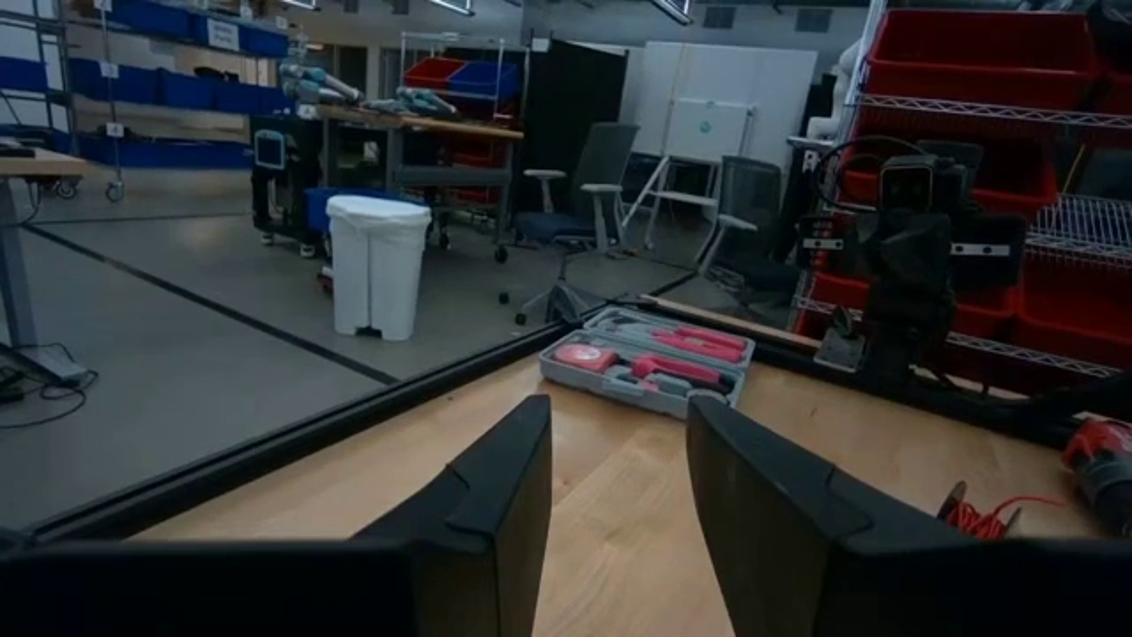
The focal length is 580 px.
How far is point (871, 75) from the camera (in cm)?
175.8
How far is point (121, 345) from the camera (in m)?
2.28
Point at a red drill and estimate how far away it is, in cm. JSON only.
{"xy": [1099, 452], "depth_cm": 49.3}
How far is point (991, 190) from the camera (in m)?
1.70
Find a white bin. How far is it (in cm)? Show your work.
Pixel: (379, 227)
Edges: (334, 262), (418, 273)
Span in pixels = √((418 − 334)² + (273 − 262)²) = 85 px
Physical span ≈ 38.0 cm
Depth = focal length × physical span ÷ span in pixels = 580 × 38.0 ÷ 85 = 259.3 cm
